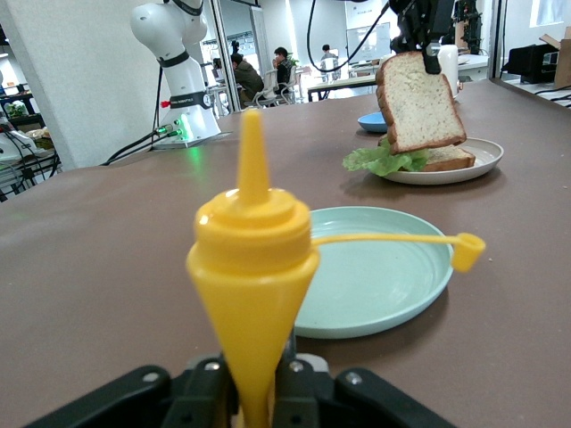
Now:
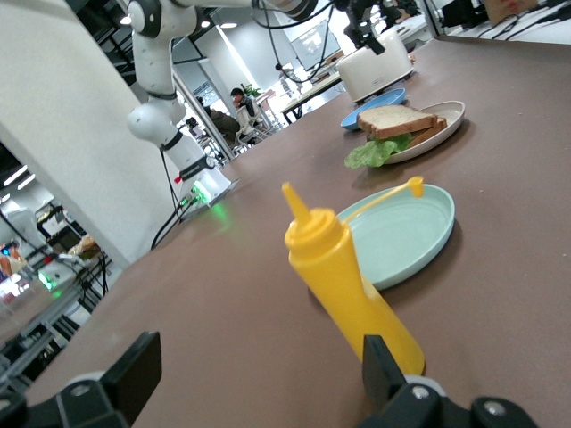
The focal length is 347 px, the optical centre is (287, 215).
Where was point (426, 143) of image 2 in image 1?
[443, 174]
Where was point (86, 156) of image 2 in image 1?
[76, 34]
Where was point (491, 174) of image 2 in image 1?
[509, 243]
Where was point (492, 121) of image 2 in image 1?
[528, 182]
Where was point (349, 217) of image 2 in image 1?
[320, 220]
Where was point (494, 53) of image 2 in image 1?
[549, 114]
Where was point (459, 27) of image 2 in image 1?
[518, 78]
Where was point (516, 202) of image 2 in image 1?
[534, 295]
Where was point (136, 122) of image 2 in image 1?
[139, 19]
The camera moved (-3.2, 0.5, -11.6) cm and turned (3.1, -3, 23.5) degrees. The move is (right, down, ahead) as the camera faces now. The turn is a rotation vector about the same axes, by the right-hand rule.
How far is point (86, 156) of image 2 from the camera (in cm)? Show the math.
In image 1: (76, 34)
Lens distortion: small
With the camera's turn undone = (76, 34) rotated by (-3.1, 3, -23.5) degrees = (56, 152)
Shift in x = 56 - 86 = -30 px
Pixels from centre = 56 - 287 = -231 px
Depth = (focal length * move right - pixels from centre * move ahead) / shift = (347 * (-3.2) - (-231) * (-11.6)) / (-30) = (-1110.4 - 2679.6) / (-30) = -3790 / (-30) = 126.3 cm
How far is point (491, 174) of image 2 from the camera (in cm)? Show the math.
In image 1: (509, 243)
Lens distortion: small
With the camera's turn undone = (509, 243) rotated by (-3.1, 3, -23.5) degrees = (531, 165)
Shift in x = 531 - 491 = 40 px
Pixels from centre = 531 - 287 = 244 px
Depth = (focal length * move right - pixels from centre * move ahead) / shift = (347 * (-3.2) - 244 * (-11.6)) / 40 = (-1110.4 - (-2830.4)) / 40 = 1720 / 40 = 43.0 cm
